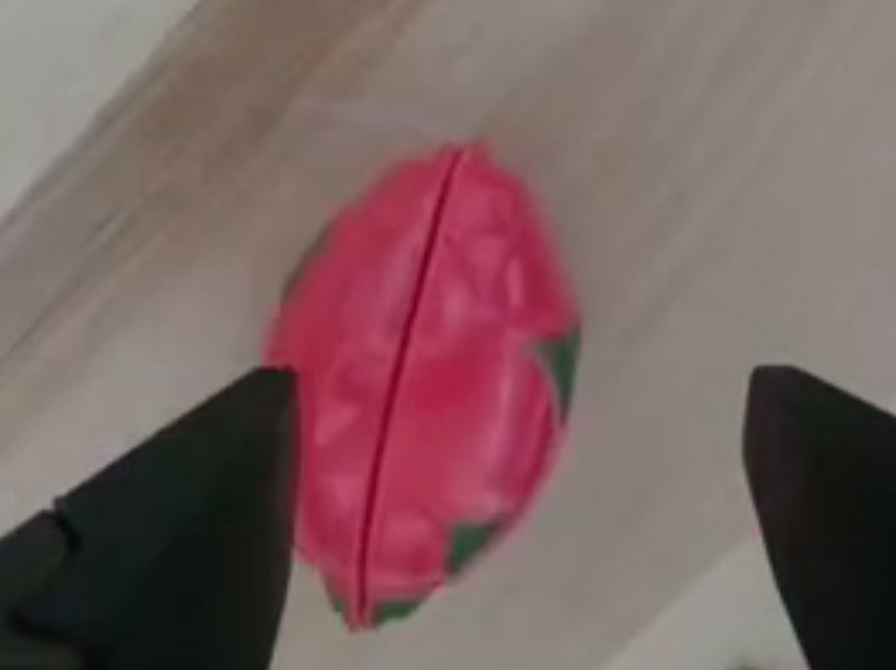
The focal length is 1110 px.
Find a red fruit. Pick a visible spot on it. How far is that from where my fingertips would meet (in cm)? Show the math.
Where the fingertips would meet: pixel (535, 426), depth ≈ 11.0 cm
Red fruit: pixel (418, 340), depth ≈ 14.8 cm
Ahead = object depth − fingertip depth = 14.8 − 11.0 = 3.8 cm
Right of the fingertips ≈ -1.2 cm
Down from the fingertips ≈ -0.5 cm
Distance = √(ahead² + right² + down²) = √(3.8² + (-1.2)² + (-0.5)²) = 4.0 cm
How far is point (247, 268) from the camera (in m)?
0.185
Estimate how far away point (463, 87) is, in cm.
18.2
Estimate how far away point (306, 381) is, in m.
0.151
